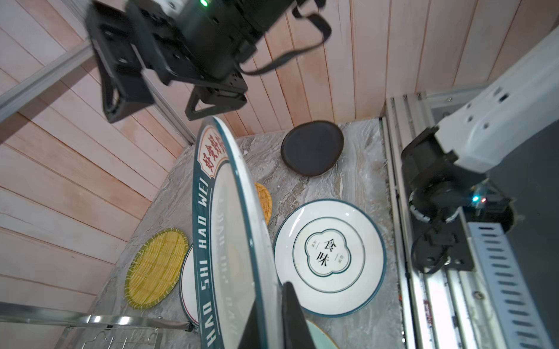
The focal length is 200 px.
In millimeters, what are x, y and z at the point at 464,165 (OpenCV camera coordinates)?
(229, -11, 252)

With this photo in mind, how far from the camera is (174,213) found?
59.1 cm

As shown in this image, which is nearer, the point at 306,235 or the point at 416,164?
the point at 416,164

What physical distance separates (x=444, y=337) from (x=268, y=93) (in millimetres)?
615

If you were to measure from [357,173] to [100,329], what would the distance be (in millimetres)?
683

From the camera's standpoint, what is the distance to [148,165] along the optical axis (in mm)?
682

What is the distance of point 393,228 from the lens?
365mm

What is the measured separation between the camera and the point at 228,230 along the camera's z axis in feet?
0.559

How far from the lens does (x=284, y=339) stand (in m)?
0.066

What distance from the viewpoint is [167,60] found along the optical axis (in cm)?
14.1

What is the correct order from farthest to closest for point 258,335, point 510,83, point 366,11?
point 366,11 → point 510,83 → point 258,335

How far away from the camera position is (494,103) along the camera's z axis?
0.227 meters

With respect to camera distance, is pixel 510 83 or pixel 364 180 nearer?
pixel 510 83

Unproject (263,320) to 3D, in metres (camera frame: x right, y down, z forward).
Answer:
(-0.005, 0.044, 0.064)

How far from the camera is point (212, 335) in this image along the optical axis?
0.550ft

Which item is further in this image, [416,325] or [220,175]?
[416,325]

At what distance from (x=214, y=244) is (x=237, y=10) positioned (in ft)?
0.584

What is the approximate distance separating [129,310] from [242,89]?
54.8 cm

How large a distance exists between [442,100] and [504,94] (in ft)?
1.077

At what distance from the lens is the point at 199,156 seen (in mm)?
180

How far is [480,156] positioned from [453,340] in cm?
22.6

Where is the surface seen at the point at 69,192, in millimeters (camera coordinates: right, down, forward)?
(-535, 42, 498)

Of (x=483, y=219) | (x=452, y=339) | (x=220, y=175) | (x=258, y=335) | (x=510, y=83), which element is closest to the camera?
(x=258, y=335)
